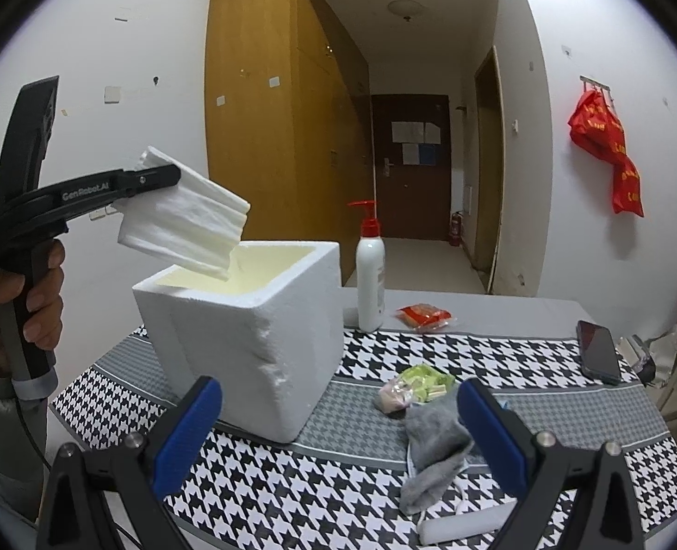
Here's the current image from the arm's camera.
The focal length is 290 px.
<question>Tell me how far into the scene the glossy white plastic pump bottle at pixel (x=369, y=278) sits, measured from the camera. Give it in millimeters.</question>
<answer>410 mm</answer>
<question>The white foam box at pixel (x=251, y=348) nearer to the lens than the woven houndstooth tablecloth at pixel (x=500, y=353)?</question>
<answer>Yes</answer>
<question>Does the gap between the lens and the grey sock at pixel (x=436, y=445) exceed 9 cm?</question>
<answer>Yes</answer>
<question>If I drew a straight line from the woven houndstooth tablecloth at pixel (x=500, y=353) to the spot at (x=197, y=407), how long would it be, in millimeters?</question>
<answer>407 mm</answer>
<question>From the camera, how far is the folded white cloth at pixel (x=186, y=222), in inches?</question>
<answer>8.5 in</answer>
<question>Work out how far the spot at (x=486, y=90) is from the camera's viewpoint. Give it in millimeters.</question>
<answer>1975 mm</answer>
